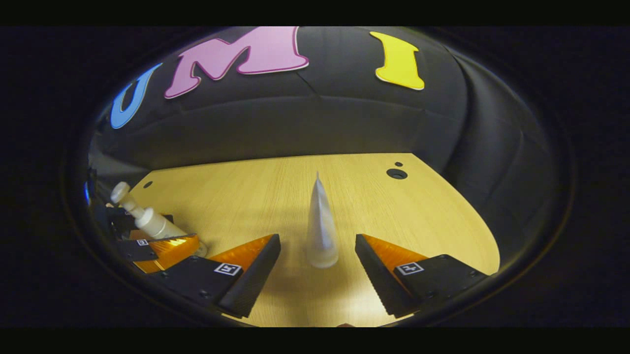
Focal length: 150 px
Prompt: does the camera sit more than 51 centimetres from point x=384, y=103
(Y/N)
Response: N

Prompt: Find the difference in distance from the camera, point x=344, y=125 versus point x=306, y=98. Measure in cm.
Response: Estimated 7.3 centimetres.

Prompt: Distance between point x=225, y=212 and point x=306, y=98 please
Measure in cm.
Response: Estimated: 33.6 centimetres.

Prompt: Which one is farther, camera-wise: point x=225, y=212 or point x=352, y=151?
Response: I'd go with point x=352, y=151.

Prompt: What distance separates point x=378, y=123 from point x=344, y=125 (cm)?
Response: The distance is about 10.7 centimetres.

Prompt: Next, the distance between point x=384, y=103 and point x=343, y=106. Measure in cm.
Response: Somewhere around 12.4 centimetres.

Prompt: How far into the scene is point x=343, y=106, counting from the camera (cm)?
Response: Somewhere near 31.8 centimetres.

